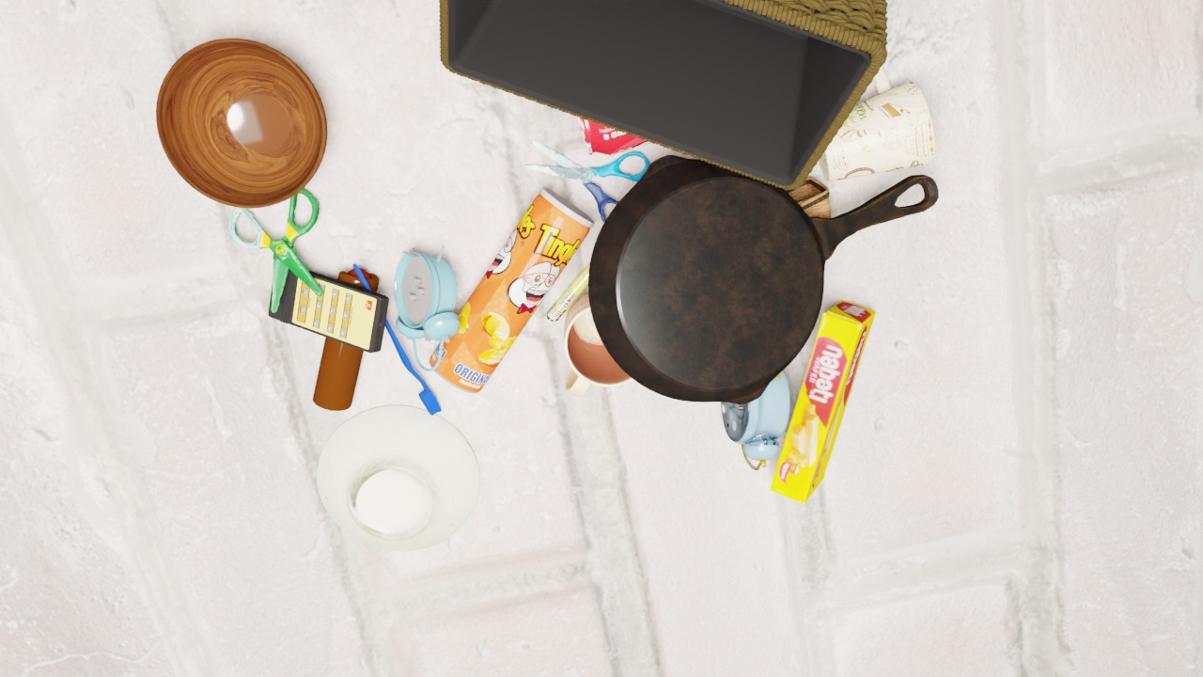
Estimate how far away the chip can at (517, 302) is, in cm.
86.5
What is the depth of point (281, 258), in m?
0.84
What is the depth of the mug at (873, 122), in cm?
84.0
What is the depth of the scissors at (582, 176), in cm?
85.9
